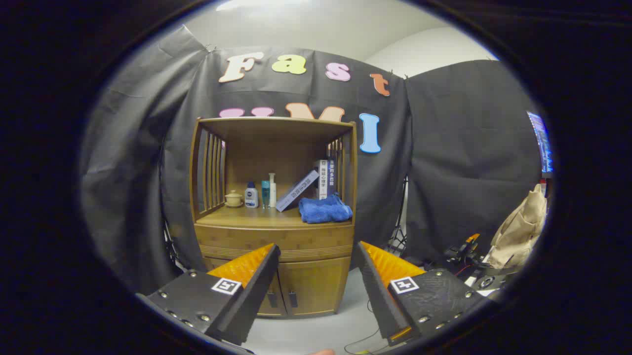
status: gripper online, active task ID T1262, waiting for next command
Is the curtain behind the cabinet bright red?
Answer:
No, the curtain behind the cabinet is black.
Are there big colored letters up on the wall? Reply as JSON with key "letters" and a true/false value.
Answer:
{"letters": true}
Compute the norm of the vector from the spot at [256, 218] to the surface at [344, 235]. Measure in inches. No need to be exact. Format: JSON
Answer:
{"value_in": 13}
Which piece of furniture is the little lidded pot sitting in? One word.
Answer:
Cabinet
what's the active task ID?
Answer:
Task ID T1262
